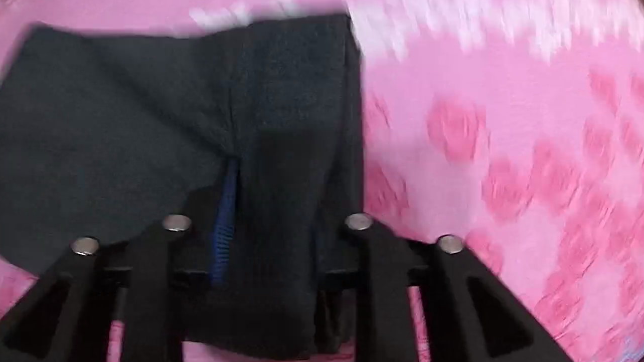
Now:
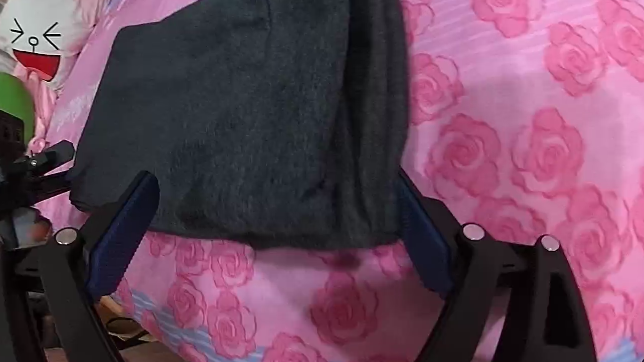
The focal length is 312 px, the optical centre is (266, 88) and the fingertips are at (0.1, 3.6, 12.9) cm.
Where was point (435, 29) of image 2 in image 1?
[387, 138]
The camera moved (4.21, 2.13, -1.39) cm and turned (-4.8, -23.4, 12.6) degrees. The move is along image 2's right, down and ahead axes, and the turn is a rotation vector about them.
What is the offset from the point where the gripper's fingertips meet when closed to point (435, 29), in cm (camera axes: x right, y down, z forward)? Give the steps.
Same point in image 1: (387, 138)
Lens distortion: significant, but it mostly cancels in the depth
With the camera's turn undone = (387, 138) rotated by (4.8, 23.4, -12.6) degrees = (579, 70)
Parallax in x = 579 - 435 = 144 px
Pixels from centre = 579 - 266 = 313 px
Depth = (focal length * move right - pixels from centre * move ahead) / parallax = (312 * 4.21 - 313 * (-1.39)) / 144 = (1313.52 - (-435.07)) / 144 = 1748.59 / 144 = 12.1 cm
Right of the camera ≈ 7.4 cm
Down from the camera ≈ -2.6 cm
From the fingertips = (right, down, depth) - fingertips = (7.4, -2.6, 12.1) - (0.1, 3.6, 12.9) = (7.3, -6.2, -0.8) cm
Between the fingers? no
